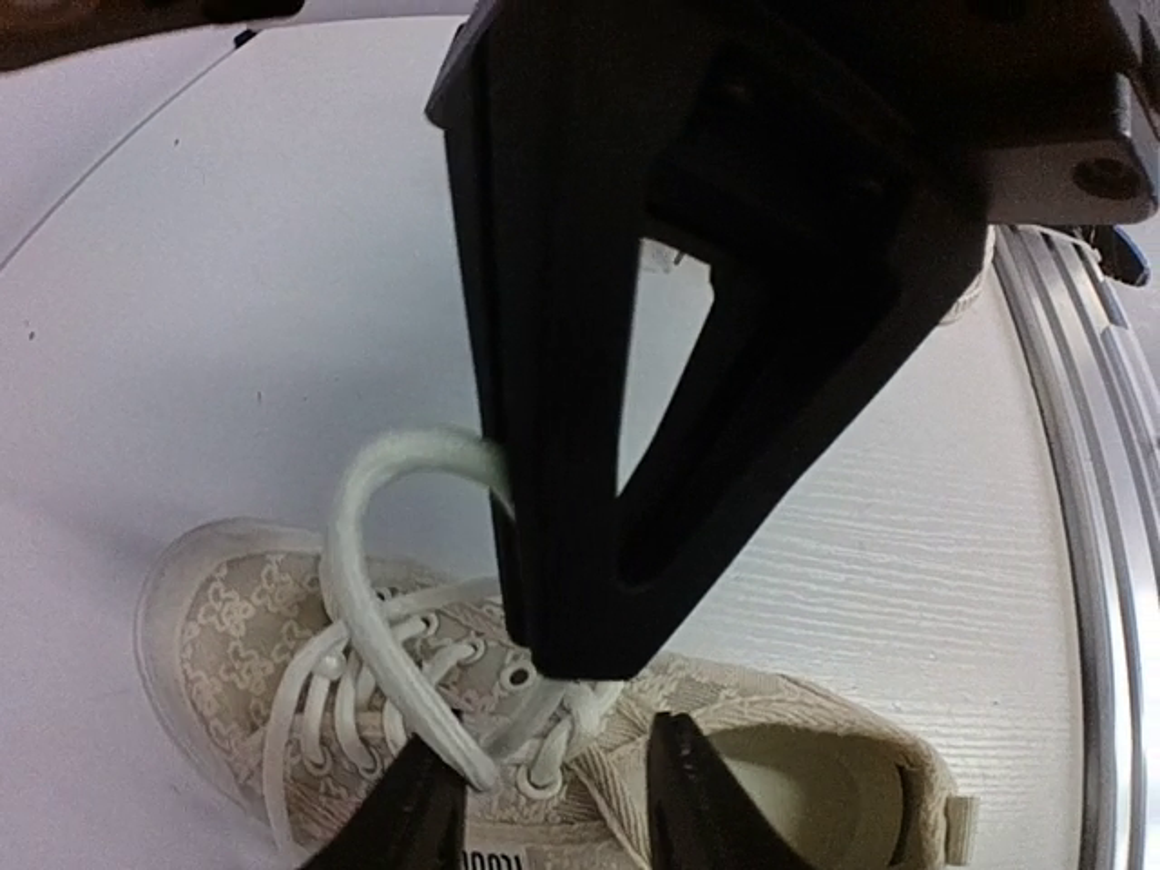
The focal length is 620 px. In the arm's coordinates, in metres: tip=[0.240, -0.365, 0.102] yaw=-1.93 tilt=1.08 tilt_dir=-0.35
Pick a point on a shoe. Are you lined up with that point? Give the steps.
Shoe: pixel (840, 780)
Going straight down, the gripper lands at: (566, 736)
Offset right in the image ~ 0.072 m
Offset up in the image ~ -0.009 m
Image right, in the arm's axes = (cos(yaw), sin(yaw)) = (cos(-1.93), sin(-1.93)) = (-0.352, -0.936)
Image up, in the arm's axes = (-sin(yaw), cos(yaw)) = (0.936, -0.352)
Move = offset right * image right + offset up * image up = 0.072 * (-0.352, -0.936) + (-0.009) * (0.936, -0.352) = (-0.034, -0.064) m
Goal = tip + move = (0.240, -0.365) + (-0.034, -0.064) = (0.206, -0.429) m
Distance to move = sqrt((-0.034)**2 + (-0.064)**2) = 0.072 m
Lined up (within 0.02 m)? 0.072 >= 0.02, so no
